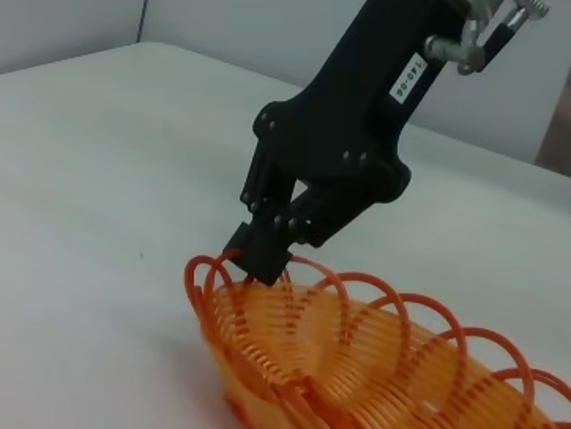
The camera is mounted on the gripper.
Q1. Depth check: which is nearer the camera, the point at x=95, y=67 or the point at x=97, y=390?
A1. point at x=97, y=390

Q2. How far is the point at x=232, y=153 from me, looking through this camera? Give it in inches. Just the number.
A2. 26.0

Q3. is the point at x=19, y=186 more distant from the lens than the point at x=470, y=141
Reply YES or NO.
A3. NO

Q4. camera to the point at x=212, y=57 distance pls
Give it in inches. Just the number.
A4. 35.6

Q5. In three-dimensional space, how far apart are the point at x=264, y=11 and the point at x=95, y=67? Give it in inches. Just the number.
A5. 7.1

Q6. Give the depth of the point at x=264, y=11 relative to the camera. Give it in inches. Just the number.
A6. 34.4

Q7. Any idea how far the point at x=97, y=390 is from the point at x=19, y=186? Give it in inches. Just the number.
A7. 7.5

